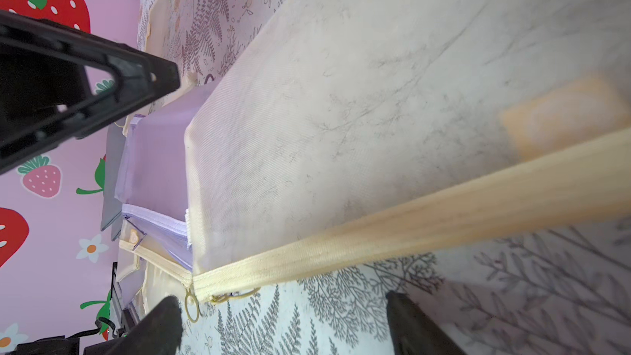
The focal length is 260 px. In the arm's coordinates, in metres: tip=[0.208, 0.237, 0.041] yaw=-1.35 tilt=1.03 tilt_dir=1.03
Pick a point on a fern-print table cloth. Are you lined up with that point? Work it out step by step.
Fern-print table cloth: pixel (540, 300)
Where the gripper would land if it went straight down: (346, 293)
Gap right in the picture ≈ 0.065 m
Gap up in the picture ≈ 0.013 m (measured in the arm's xy plane; from this camera angle, the point appears below the landing spot)
Picture right, in the arm's axes = (cos(yaw), sin(yaw)) = (cos(-1.35), sin(-1.35)) = (0.219, -0.976)
Picture up, in the arm's axes = (-sin(yaw), cos(yaw)) = (0.976, 0.219)
Move = gap right · picture right + gap up · picture up = 0.065 · (0.219, -0.976) + 0.013 · (0.976, 0.219) = (0.027, -0.061) m
New position = tip + move = (0.208, 0.237) + (0.027, -0.061) = (0.235, 0.176) m
Length of the move = √(0.027² + (-0.061)²) = 0.067 m
Lined up (within 0.02 m)? 0.067 ≥ 0.02, so no
